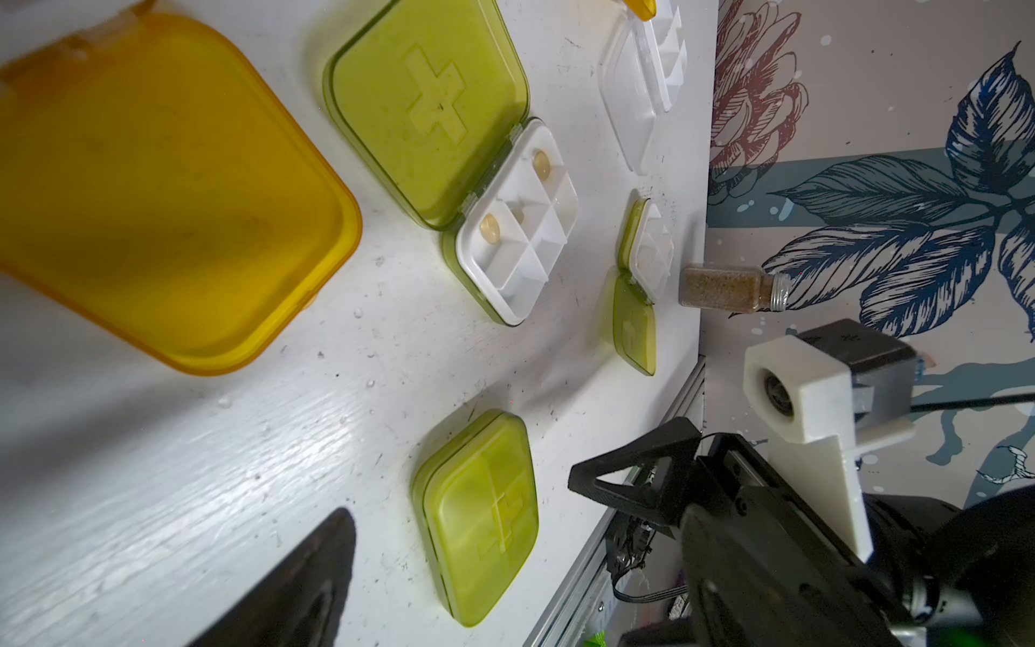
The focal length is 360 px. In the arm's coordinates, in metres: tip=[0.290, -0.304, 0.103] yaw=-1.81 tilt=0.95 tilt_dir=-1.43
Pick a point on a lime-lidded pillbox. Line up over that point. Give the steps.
Lime-lidded pillbox: pixel (472, 493)
Spot straight below the gripper: (346, 426)
Offset right in the picture: about 0.052 m
Offset up in the picture: about -0.047 m
Picture right, in the arm's axes = (cos(yaw), sin(yaw)) = (cos(-1.81), sin(-1.81)) = (-0.237, -0.972)
Picture up, in the arm's axes = (-sin(yaw), cos(yaw)) = (0.972, -0.237)
Move = offset right * picture right + offset up * picture up = 0.052 * (-0.237, -0.972) + (-0.047) * (0.972, -0.237) = (-0.058, -0.039) m
New position = tip + move = (0.290, -0.304) + (-0.058, -0.039) = (0.232, -0.343) m
Distance to move = sqrt((-0.058)^2 + (-0.039)^2) = 0.070 m
Lined up to begin with (within 0.02 m)? 0.070 >= 0.02, so no
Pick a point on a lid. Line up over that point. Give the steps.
Lid: pixel (181, 217)
Spot straight below the gripper: (346, 426)
Offset right in the picture: about -0.043 m
Offset up in the picture: about 0.075 m
Picture right, in the arm's axes = (cos(yaw), sin(yaw)) = (cos(-1.81), sin(-1.81)) = (-0.237, -0.972)
Picture up, in the arm's axes = (-sin(yaw), cos(yaw)) = (0.972, -0.237)
Move = offset right * picture right + offset up * picture up = -0.043 * (-0.237, -0.972) + 0.075 * (0.972, -0.237) = (0.083, 0.024) m
New position = tip + move = (0.290, -0.304) + (0.083, 0.024) = (0.373, -0.280) m
Distance to move = sqrt(0.083^2 + 0.024^2) = 0.086 m
Lined up to begin with (within 0.02 m)? 0.086 >= 0.02, so no
